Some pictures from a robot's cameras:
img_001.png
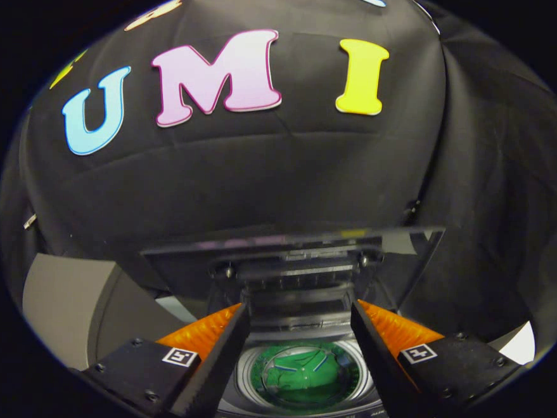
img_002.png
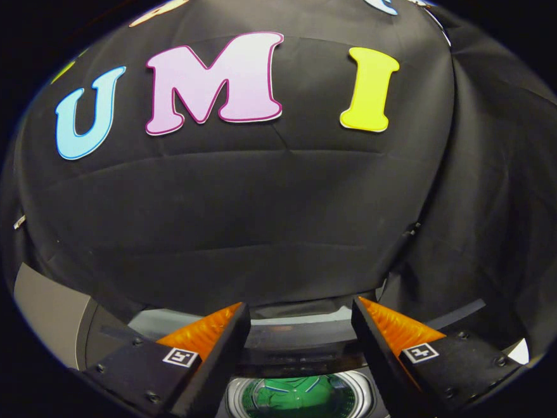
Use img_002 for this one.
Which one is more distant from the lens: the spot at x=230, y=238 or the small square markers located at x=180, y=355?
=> The spot at x=230, y=238.
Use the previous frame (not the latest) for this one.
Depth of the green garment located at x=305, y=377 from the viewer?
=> ~61.1 cm.
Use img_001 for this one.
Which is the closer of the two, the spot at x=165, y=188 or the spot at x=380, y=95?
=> The spot at x=380, y=95.
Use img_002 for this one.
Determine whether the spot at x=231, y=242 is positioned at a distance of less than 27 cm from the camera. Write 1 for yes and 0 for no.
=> 0
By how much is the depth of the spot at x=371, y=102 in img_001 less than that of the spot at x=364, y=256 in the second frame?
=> 22.1 cm.
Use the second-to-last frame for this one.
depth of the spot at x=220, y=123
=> ~50.4 cm.
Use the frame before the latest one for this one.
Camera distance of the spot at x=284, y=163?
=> ~59.7 cm.
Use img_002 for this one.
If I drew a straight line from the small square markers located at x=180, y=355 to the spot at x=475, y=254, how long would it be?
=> ~77.7 cm.
